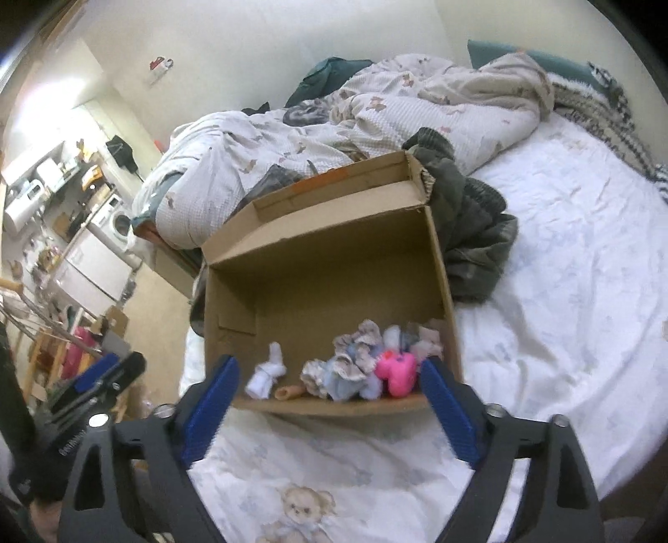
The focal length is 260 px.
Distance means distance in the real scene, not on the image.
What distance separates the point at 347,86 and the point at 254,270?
91.5 cm

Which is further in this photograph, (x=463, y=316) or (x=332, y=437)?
(x=463, y=316)

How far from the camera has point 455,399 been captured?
2.94 inches

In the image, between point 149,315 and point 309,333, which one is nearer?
point 309,333

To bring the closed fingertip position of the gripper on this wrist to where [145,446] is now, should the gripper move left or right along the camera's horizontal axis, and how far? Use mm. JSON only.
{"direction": "left", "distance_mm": 56}

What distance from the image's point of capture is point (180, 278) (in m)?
0.981

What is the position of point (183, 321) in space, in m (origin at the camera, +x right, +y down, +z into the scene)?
(-0.887, 0.191, 1.339)

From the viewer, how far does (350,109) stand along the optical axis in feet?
1.791

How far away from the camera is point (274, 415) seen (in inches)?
12.40

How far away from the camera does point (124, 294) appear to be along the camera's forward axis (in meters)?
2.007

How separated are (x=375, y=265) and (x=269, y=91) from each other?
4.991 ft

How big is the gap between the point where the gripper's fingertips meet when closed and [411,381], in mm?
137

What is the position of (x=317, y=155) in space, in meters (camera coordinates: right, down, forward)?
(-0.033, -0.316, 0.544)

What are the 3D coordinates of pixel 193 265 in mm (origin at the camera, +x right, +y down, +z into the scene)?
(-381, -67, 632)

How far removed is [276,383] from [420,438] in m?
0.201

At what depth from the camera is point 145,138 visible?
2316mm

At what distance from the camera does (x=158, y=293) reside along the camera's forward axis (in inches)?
67.44

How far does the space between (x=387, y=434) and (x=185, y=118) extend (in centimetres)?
191.5

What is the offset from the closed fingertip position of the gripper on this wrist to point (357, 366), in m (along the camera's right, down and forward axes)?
(0.023, 0.038, 0.110)

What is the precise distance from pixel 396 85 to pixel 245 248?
86.9cm

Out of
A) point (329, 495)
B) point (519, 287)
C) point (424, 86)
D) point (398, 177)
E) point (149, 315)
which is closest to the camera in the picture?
point (329, 495)

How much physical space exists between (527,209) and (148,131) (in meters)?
2.082

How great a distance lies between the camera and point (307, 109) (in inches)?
36.32

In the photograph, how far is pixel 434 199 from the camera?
28.0cm

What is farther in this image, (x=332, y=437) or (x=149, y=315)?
(x=149, y=315)

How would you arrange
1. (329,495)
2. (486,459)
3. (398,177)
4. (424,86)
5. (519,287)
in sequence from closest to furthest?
(486,459) < (329,495) < (519,287) < (398,177) < (424,86)

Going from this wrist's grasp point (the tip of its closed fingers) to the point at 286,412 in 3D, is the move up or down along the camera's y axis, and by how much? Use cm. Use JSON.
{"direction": "down", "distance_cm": 8.2}
